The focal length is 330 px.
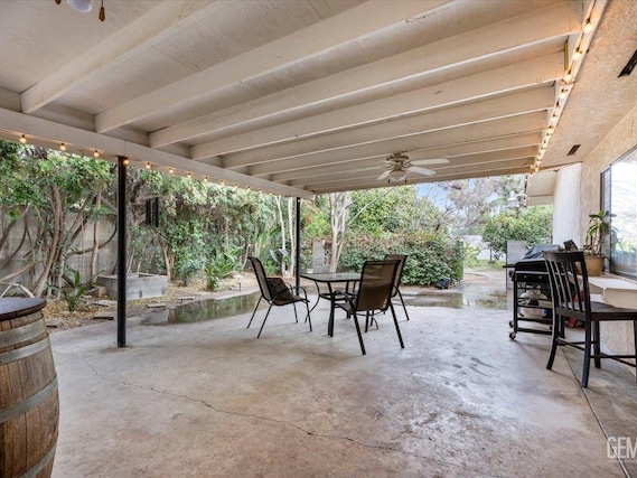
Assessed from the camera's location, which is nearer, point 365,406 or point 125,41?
point 125,41

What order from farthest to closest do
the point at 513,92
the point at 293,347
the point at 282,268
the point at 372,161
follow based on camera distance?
the point at 282,268
the point at 372,161
the point at 293,347
the point at 513,92

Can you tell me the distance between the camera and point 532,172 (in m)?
5.13

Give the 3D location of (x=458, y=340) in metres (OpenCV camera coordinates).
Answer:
(1.60, 1.17, 3.87)

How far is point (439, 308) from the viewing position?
18.9ft

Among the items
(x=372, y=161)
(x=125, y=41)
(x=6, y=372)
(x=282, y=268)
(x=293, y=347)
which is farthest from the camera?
(x=282, y=268)

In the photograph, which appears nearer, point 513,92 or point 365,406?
point 365,406

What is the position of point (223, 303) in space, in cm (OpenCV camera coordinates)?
(-178, 121, 604)

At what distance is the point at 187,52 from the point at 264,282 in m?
2.65

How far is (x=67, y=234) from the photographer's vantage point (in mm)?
5616

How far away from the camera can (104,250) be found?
678 centimetres

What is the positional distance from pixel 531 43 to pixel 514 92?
1.13 m

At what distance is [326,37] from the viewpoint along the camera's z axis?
73.6 inches

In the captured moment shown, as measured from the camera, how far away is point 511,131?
11.1 feet

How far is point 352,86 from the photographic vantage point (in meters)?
2.41

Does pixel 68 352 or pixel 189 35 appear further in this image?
pixel 68 352

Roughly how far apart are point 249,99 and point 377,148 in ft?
6.06

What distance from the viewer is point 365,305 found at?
11.8 ft

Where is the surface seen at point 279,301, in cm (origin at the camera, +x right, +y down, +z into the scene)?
(-51, 80, 416)

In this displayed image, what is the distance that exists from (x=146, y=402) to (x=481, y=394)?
8.13ft

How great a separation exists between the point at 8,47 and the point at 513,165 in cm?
577

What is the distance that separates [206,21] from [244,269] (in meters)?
9.44

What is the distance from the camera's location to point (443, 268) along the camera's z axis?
8554 mm
